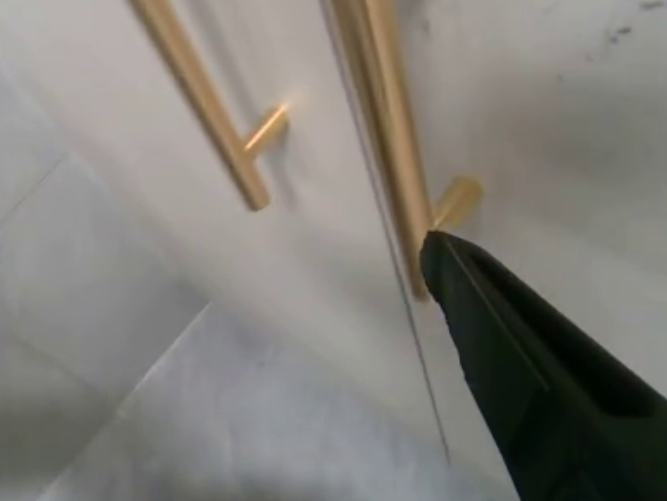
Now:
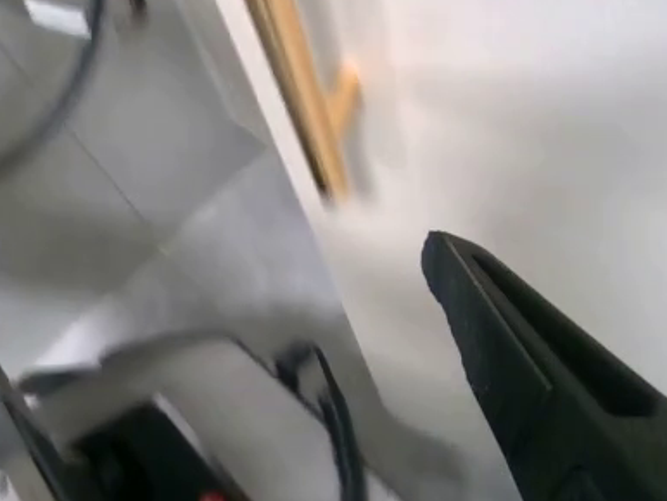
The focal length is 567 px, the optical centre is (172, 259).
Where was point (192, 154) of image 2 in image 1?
[137, 320]
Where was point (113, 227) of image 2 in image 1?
[59, 407]
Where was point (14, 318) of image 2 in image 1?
out of view
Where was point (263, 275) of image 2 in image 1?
[227, 440]
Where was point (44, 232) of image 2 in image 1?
out of view
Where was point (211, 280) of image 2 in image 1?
[173, 448]
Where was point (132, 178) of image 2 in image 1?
[73, 357]
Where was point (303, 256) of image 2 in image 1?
[267, 416]
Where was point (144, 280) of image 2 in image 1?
[102, 449]
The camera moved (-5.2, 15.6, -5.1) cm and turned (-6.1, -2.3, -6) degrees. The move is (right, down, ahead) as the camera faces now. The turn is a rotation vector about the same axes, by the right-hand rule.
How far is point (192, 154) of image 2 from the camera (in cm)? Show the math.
Same point in image 1: (137, 320)
Lens distortion: small
Corrected for the turn = (137, 320) rotated by (6.1, 2.3, 6) degrees = (157, 257)
Shift in y = 257 − 154 = 103 px
Pixels from centre = 257 − 259 = -2 px
Depth = (focal length × move down − pixels from centre × move ahead) / shift = (567 × 15.6 − (-2) × (-5.1)) / 103 = (8845.2 − 10.2) / 103 = 8835 / 103 = 85.8 cm
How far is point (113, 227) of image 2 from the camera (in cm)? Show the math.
Same point in image 1: (59, 407)
Lens distortion: small
Corrected for the turn = (59, 407) rotated by (6.1, 2.3, 6) degrees = (73, 332)
Shift in y = 332 − 227 = 105 px
Pixels from centre = 332 − 259 = 73 px
Depth = (focal length × move down − pixels from centre × move ahead) / shift = (567 × 15.6 − 73 × (-5.1)) / 105 = (8845.2 − (-372.3)) / 105 = 9217.5 / 105 = 87.8 cm
